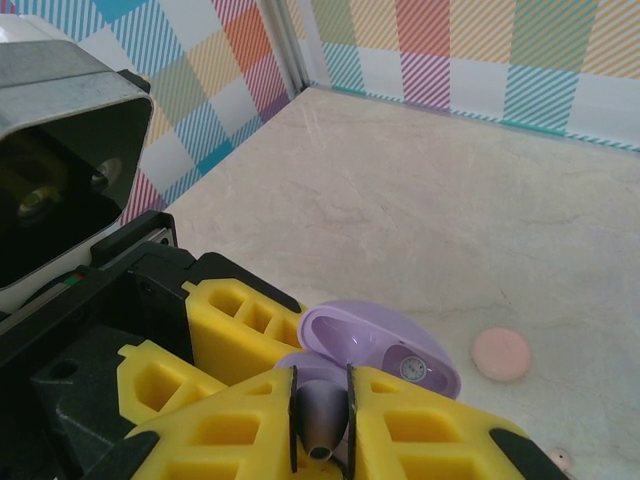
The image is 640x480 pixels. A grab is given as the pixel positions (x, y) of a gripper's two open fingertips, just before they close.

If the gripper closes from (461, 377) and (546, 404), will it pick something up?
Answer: No

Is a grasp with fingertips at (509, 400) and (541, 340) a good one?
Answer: No

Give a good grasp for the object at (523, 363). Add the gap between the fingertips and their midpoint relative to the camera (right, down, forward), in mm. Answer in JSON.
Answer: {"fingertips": [[462, 346], [542, 370]], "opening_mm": 70, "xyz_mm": [174, 110, 368]}

